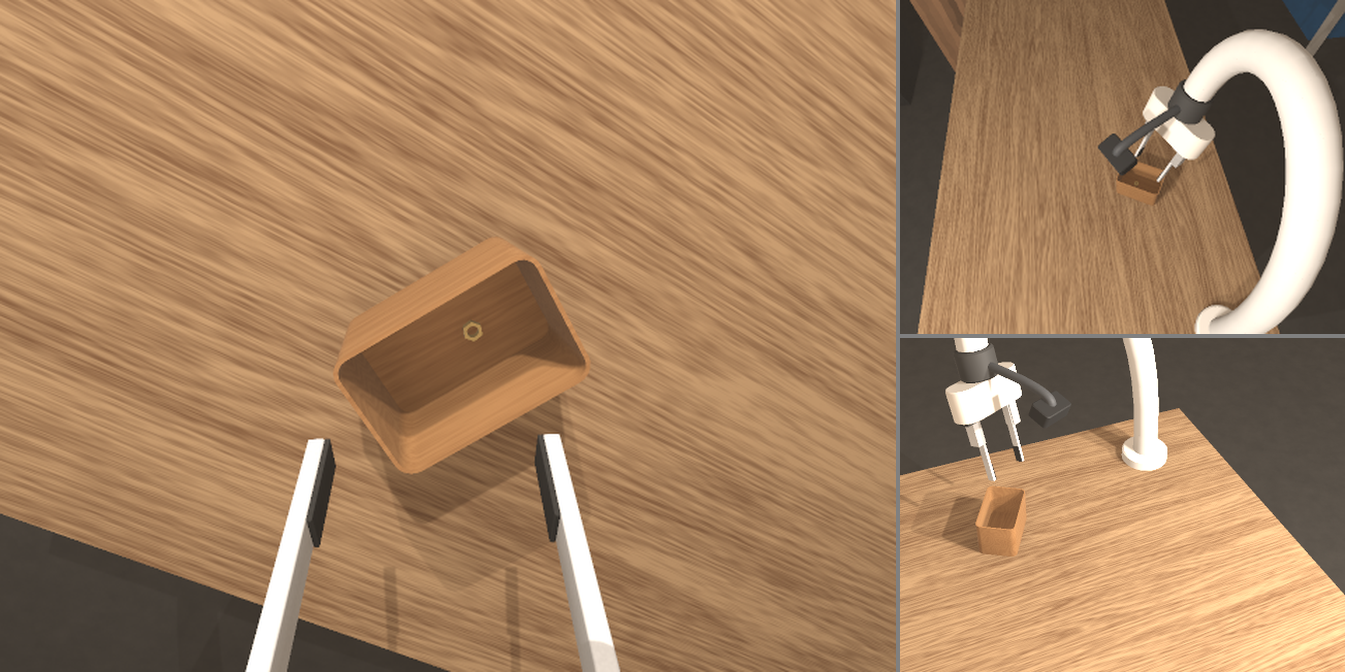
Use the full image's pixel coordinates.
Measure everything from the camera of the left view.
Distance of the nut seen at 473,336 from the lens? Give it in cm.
28.2cm
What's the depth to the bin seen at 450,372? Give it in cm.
29.1cm
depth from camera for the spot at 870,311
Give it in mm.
307mm
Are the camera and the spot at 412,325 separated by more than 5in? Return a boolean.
True
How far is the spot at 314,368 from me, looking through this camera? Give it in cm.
28.6cm
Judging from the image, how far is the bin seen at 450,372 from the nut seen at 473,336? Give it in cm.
2.6cm
